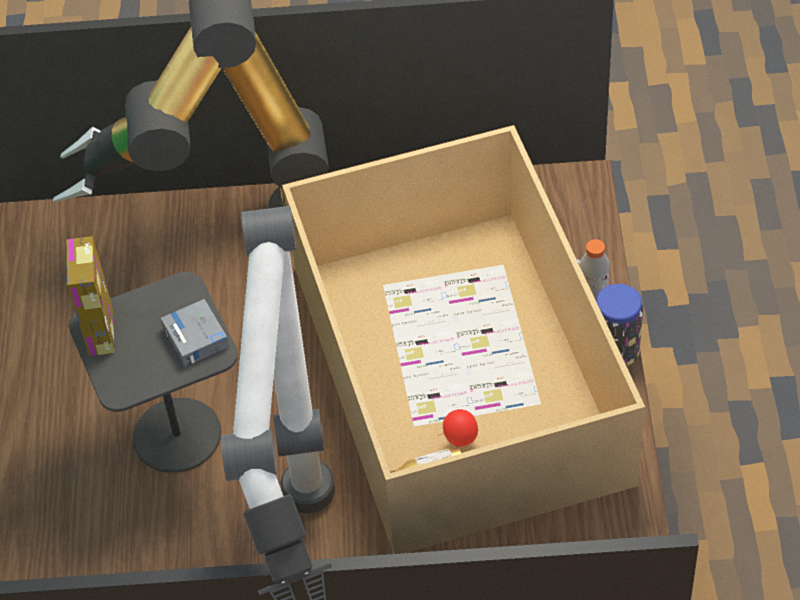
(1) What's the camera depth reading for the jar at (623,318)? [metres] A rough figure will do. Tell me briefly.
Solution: The jar at (623,318) lies at roughly 3.0 metres from the camera.
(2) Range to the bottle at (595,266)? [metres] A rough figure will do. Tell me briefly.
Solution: In camera coordinates, the bottle at (595,266) has a depth of 3.1 metres.
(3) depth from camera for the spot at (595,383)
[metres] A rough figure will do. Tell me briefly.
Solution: The distance from the camera to the spot at (595,383) is 3.0 metres.
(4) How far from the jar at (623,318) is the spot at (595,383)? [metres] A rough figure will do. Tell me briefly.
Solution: The distance from the spot at (595,383) to the jar at (623,318) is 0.1 metres.
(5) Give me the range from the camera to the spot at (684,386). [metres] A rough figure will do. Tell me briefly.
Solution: The distance from the camera to the spot at (684,386) is 4.1 metres.
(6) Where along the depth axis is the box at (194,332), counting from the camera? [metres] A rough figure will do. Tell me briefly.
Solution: The box at (194,332) appears at a camera distance of 2.8 metres.
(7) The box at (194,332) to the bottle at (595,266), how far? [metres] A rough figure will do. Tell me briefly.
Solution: The estimated distance from the bottle at (595,266) to the box at (194,332) is 0.7 metres.
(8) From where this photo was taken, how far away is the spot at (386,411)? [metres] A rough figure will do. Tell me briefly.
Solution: Seen from the camera, the spot at (386,411) lies at a depth of 3.1 metres.
